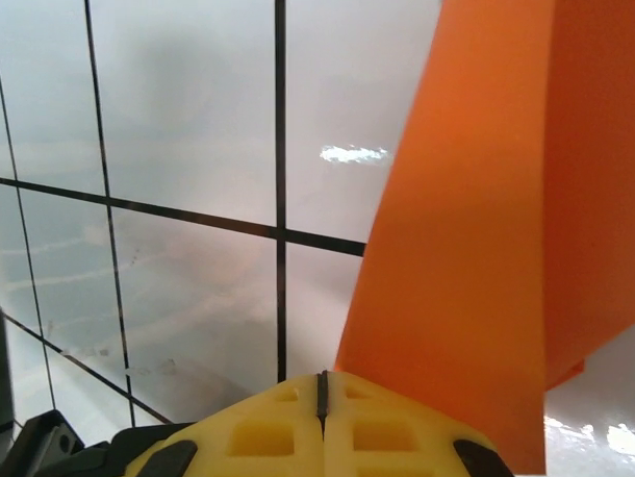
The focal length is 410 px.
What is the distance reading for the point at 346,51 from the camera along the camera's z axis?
10.2 centimetres

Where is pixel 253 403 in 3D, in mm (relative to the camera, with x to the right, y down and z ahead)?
(-12, 30, 75)

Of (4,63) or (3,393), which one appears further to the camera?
(4,63)

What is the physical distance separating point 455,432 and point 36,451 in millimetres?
141

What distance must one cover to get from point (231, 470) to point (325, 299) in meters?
0.07

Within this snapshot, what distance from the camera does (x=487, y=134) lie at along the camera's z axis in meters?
0.06

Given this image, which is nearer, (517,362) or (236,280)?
(517,362)

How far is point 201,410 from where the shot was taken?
0.559 feet

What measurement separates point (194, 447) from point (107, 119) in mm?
151

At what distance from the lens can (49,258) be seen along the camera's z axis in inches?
9.10

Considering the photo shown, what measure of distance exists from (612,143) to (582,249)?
1.9 centimetres

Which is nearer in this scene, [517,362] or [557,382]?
[517,362]

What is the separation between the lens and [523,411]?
67 millimetres

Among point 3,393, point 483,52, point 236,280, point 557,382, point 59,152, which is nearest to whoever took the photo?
point 483,52

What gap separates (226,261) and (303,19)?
79 mm

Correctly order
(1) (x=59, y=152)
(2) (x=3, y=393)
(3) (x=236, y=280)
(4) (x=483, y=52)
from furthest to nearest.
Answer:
(1) (x=59, y=152), (3) (x=236, y=280), (2) (x=3, y=393), (4) (x=483, y=52)

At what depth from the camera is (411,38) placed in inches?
3.64

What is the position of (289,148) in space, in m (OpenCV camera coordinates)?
(-0.008, -0.026, 0.118)

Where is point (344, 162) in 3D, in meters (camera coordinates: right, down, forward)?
(0.007, -0.020, 0.109)

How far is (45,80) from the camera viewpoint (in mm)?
194

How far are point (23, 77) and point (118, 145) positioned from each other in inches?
3.49

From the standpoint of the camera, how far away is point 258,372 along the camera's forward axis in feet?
0.47

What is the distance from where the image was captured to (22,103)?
21.3cm
